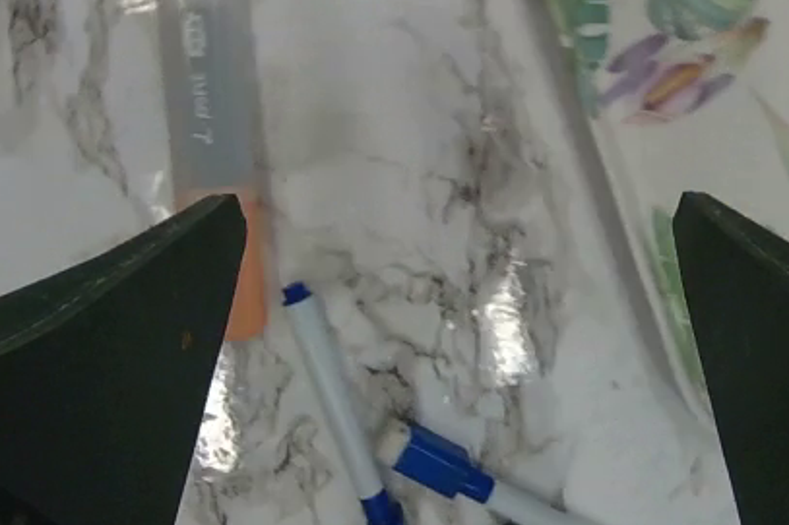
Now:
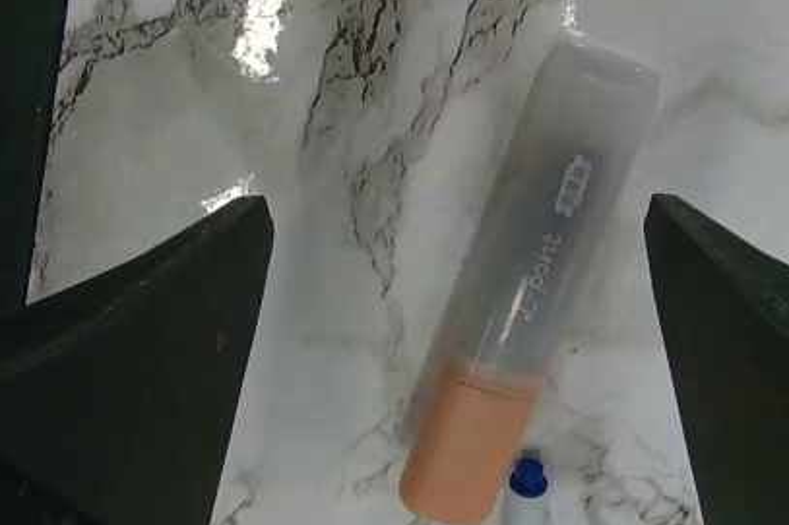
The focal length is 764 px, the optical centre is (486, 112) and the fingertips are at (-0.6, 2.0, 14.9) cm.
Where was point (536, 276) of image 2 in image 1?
[198, 107]
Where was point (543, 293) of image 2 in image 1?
[212, 119]
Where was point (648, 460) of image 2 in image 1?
[386, 247]
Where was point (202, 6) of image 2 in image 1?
out of view
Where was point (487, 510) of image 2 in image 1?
[262, 320]
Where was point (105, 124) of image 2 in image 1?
out of view
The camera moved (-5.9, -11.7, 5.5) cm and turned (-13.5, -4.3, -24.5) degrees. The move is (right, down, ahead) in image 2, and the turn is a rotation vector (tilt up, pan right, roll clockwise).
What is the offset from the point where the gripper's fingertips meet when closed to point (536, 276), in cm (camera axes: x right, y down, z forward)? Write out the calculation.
In image 1: (198, 107)
Lens distortion: small
With the camera's turn undone = (198, 107) rotated by (13.5, 4.3, 24.5) degrees = (315, -181)
Parallax in y = -181 - 276 = -457 px
Pixels from centre = -181 - 112 = -293 px
Depth = (focal length × move down - pixels from centre × move ahead) / parallax = (764 × (-11.7) - (-293) × 5.5) / (-457) = (-8938.8 - (-1611.5)) / (-457) = -7327.3 / (-457) = 16.0 cm
Right of the camera = (x - centre x) × depth / focal length = (536 - 486) × 16.0 / 764 = 1.0 cm
Down from the camera = (y - centre y) × depth / focal length = (276 - 112) × 16.0 / 764 = 3.4 cm
From the fingertips = (right, down, depth) - fingertips = (1.0, 3.4, 16.0) - (-0.6, 2.0, 14.9) = (1.6, 1.4, 1.1) cm
Between the fingers? maybe
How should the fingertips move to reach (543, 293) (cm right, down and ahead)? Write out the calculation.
In image 1: (212, 119)
Lens distortion: small
With the camera's turn undone = (212, 119) rotated by (13.5, 4.3, 24.5) degrees = (324, -163)
Parallax in y = -163 - 293 = -456 px
Pixels from centre = -163 - 112 = -275 px
Depth = (focal length × move down - pixels from centre × move ahead) / parallax = (764 × (-11.7) - (-275) × 5.5) / (-456) = (-8938.8 - (-1512.5)) / (-456) = -7426.3 / (-456) = 16.3 cm
Right of the camera = (x - centre x) × depth / focal length = (543 - 486) × 16.3 / 764 = 1.2 cm
Down from the camera = (y - centre y) × depth / focal length = (293 - 112) × 16.3 / 764 = 3.9 cm
From the fingertips = (right, down, depth) - fingertips = (1.2, 3.9, 16.3) - (-0.6, 2.0, 14.9) = (1.8, 1.9, 1.4) cm
Between the fingers? no
